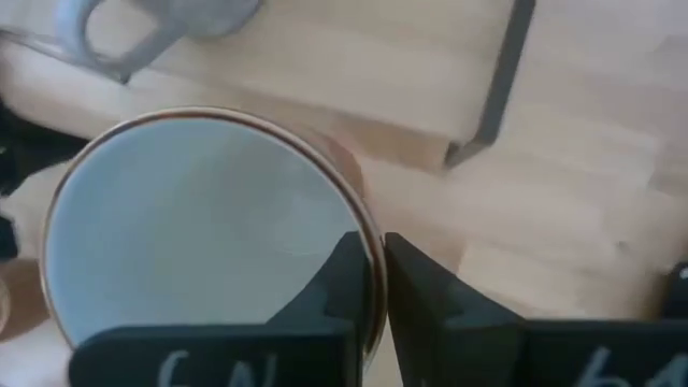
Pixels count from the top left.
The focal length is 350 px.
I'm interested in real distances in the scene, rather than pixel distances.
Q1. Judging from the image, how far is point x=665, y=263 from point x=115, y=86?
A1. 61.7 centimeters

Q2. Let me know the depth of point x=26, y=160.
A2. 29.5 centimeters

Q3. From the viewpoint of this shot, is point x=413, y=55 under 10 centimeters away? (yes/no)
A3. no

